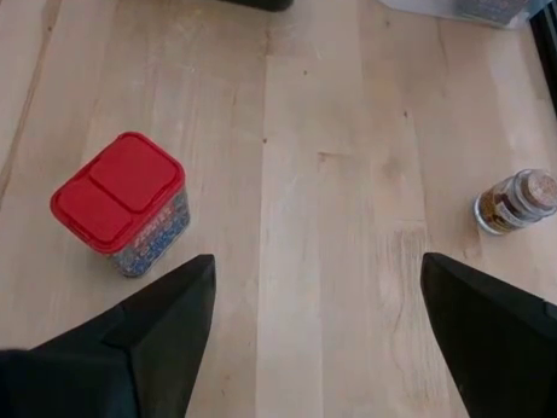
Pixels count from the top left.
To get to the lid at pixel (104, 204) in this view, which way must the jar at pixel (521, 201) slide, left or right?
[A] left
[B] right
[A]
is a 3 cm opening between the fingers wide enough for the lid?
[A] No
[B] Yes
[A]
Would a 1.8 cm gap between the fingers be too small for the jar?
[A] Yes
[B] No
[A]
